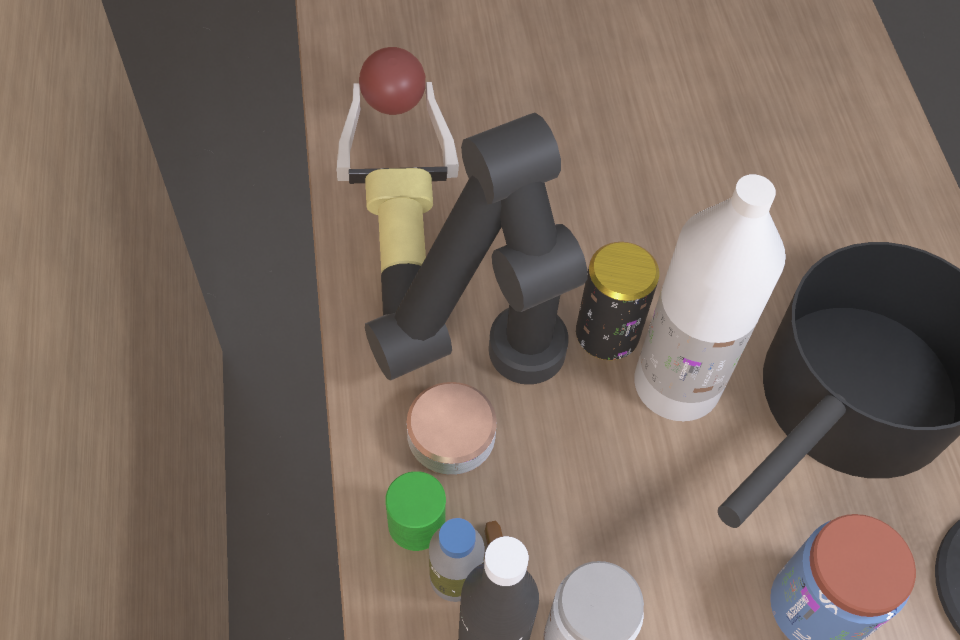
Quick one: the jar at <596, 605> or the spot at pixel <492, 282>, which is farther out from the camera?
spot at pixel <492, 282>
What is the Euclidean distance between the bottle at <710, 302> and the jar at <596, 605> (cm)? Number only.
25.9
If you stretched a string from the pot at <869, 357> straight to the can at <451, 428>, how long would it be (cm)? Number only.
43.8
So how far away from us is the spot at pixel <59, 433> in this picture (cm)? Number only.
99.6
Please give distance of the spot at pixel <880, 358> from the spot at pixel <700, 258>. Measure in cm. Number only.
34.5
ok so the pot at <869, 357> and the bottle at <710, 302>, which one is further away from the camera in this shot
pot
Not the pixel distance, the real one: how far is the spot at pixel <59, 433> from the spot at pixel <904, 474> (cm)? Number only.
79.6
How far is it from the spot at pixel <800, 286> over to the spot at pixel <216, 611> (cm)? Number only.
114.8
